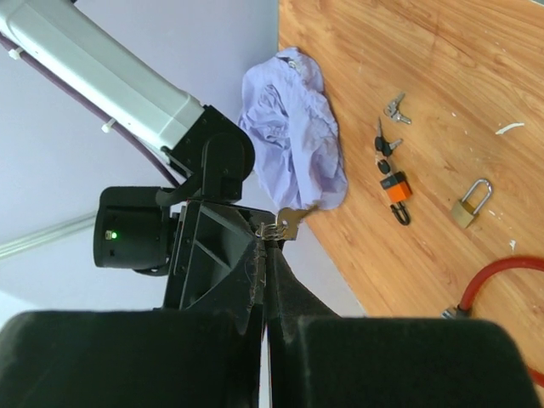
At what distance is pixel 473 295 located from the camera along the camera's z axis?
1.646 ft

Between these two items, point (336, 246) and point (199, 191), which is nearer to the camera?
point (199, 191)

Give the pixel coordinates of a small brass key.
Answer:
(291, 223)

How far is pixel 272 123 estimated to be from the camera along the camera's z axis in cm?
85.5

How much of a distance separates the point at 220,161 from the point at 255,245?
17.1cm

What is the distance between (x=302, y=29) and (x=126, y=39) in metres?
0.366

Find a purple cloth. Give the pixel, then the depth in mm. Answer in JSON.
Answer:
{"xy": [289, 127], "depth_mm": 766}

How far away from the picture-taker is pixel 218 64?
886 millimetres

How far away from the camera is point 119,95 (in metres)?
0.303

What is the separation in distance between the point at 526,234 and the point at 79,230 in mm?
1043

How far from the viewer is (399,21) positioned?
469 millimetres

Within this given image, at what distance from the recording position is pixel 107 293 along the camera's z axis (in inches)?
36.10

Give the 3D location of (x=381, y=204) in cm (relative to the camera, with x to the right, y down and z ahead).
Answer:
(19.4, 0.1, 65.4)

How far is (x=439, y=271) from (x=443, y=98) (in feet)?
0.878

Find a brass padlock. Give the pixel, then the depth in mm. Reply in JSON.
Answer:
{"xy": [469, 204], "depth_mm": 464}

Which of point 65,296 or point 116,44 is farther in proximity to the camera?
point 65,296

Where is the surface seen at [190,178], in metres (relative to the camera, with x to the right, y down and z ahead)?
(-0.067, -0.021, 0.305)

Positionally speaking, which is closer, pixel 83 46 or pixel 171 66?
pixel 83 46

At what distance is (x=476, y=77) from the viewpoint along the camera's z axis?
0.397 meters

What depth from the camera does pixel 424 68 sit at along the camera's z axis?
457 mm
